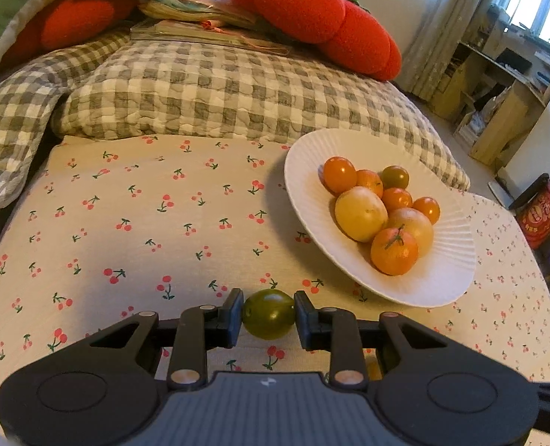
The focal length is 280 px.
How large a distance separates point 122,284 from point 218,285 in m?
0.07

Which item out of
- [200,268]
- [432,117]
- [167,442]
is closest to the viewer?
[167,442]

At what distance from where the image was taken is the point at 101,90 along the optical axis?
0.23 m

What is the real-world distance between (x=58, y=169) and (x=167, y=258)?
0.16m

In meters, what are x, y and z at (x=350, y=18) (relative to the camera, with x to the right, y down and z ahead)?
(0.113, -0.302, 0.317)

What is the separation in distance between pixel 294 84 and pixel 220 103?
9.4 centimetres

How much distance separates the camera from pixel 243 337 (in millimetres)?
174

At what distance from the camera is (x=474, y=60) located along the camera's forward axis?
58.73 inches

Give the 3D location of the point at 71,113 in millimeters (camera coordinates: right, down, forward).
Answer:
(-218, -122, 224)

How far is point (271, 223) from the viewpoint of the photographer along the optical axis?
24.2cm

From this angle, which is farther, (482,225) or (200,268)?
(482,225)

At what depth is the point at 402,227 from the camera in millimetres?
196

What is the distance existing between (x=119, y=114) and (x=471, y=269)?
0.38 m

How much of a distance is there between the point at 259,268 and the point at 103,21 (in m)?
0.47

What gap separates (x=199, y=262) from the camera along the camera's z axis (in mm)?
201

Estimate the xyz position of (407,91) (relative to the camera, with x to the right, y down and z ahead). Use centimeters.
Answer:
(107.5, -107.2, 188.3)

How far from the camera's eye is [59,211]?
19.0cm

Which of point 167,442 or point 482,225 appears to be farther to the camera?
point 482,225

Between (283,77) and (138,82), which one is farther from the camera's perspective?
(283,77)

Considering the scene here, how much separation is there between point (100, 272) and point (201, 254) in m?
0.08

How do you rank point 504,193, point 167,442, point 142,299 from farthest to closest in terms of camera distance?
point 504,193, point 142,299, point 167,442

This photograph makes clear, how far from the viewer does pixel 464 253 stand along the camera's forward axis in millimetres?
230

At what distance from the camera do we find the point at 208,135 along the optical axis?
0.29 m
